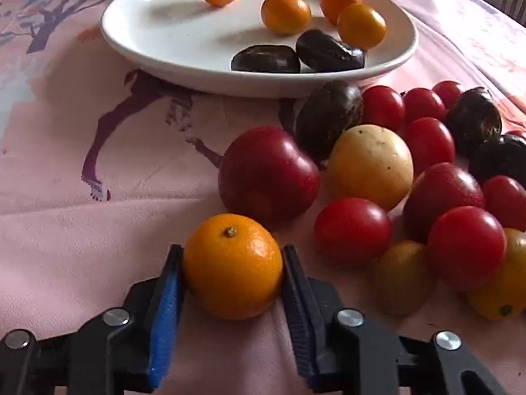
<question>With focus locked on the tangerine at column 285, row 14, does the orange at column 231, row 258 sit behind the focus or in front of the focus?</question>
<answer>in front of the focus</answer>
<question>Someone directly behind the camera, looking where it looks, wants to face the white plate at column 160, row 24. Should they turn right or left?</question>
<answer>left</answer>
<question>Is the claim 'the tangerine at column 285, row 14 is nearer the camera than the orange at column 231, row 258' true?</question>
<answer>no</answer>
